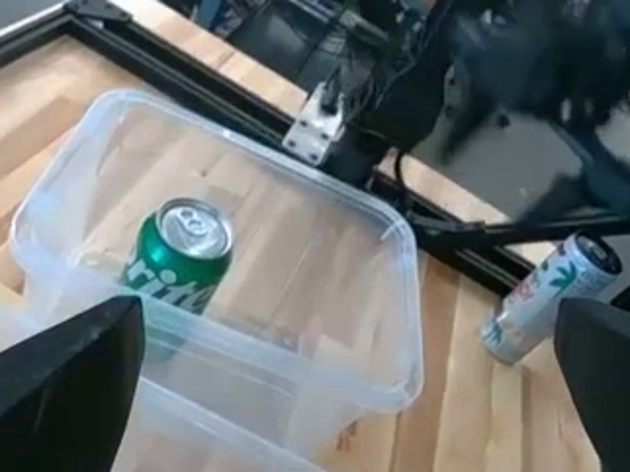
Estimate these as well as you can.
Along the approach direction, how far must the gripper still advance to reach the green can at pixel (182,253)?
=> That'd be 28.2 cm.
Work out how far left or right the green can at pixel (182,253) is from the claw.
=> My estimate is 8.8 cm left.
